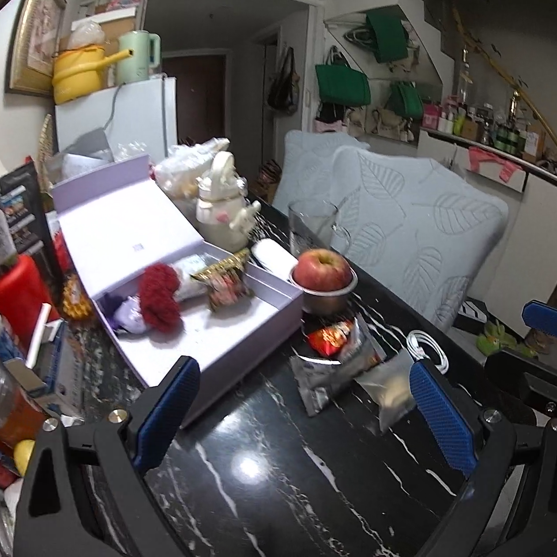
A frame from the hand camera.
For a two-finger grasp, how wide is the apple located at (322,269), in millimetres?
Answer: 79
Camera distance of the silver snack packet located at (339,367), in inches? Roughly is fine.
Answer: 11
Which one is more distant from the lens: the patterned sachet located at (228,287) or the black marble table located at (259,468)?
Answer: patterned sachet
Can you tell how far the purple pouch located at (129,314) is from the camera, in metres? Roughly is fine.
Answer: 0.32
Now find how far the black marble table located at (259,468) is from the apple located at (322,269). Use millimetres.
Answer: 249
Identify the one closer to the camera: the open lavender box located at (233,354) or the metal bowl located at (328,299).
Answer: open lavender box
